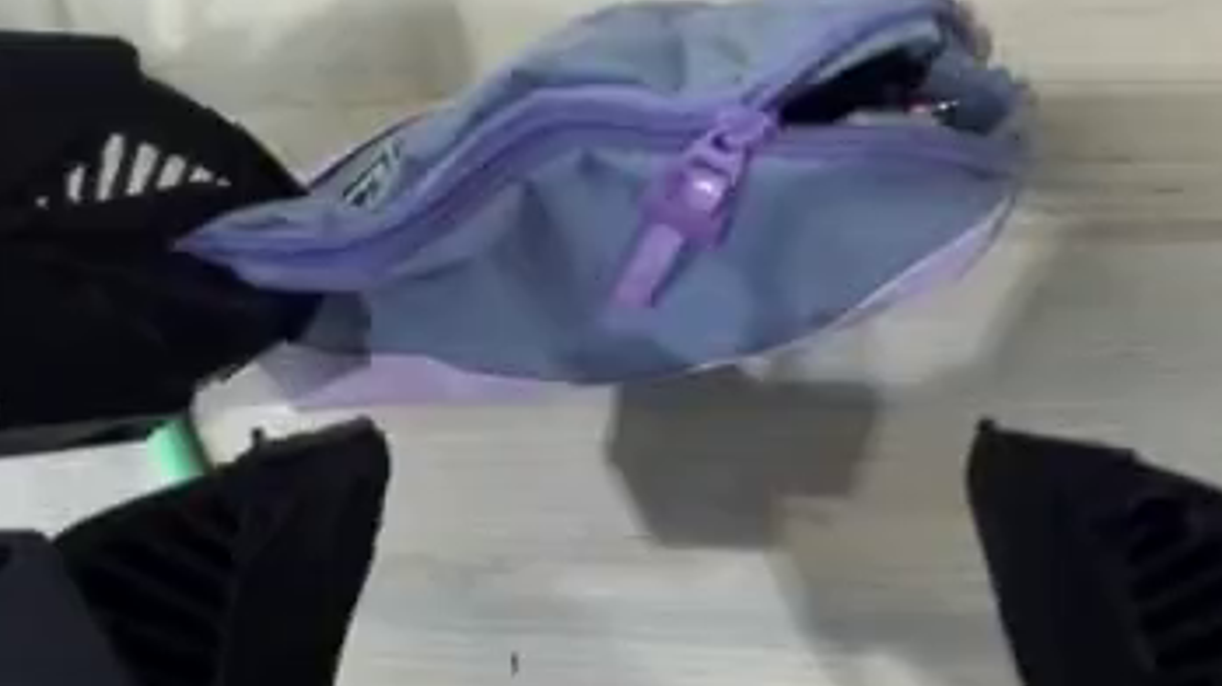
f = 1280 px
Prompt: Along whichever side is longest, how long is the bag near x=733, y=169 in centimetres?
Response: 16.5 cm

